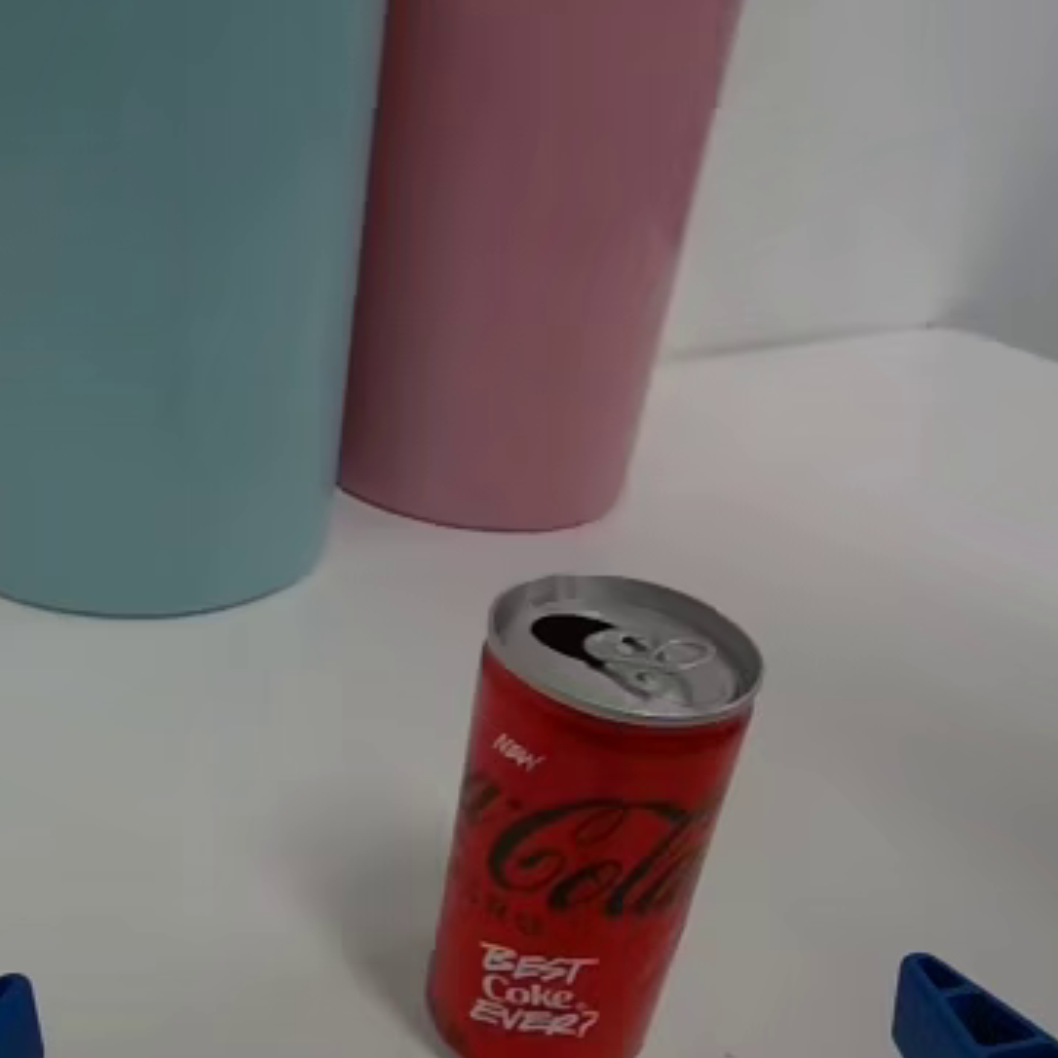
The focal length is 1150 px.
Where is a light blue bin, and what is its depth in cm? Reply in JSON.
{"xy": [94, 220], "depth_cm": 31.9}
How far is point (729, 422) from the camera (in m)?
0.646
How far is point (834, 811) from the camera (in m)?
0.352
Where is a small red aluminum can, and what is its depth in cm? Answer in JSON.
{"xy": [585, 846], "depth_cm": 21.0}
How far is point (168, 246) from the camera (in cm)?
32.8
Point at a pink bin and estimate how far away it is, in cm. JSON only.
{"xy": [533, 220], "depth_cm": 41.6}
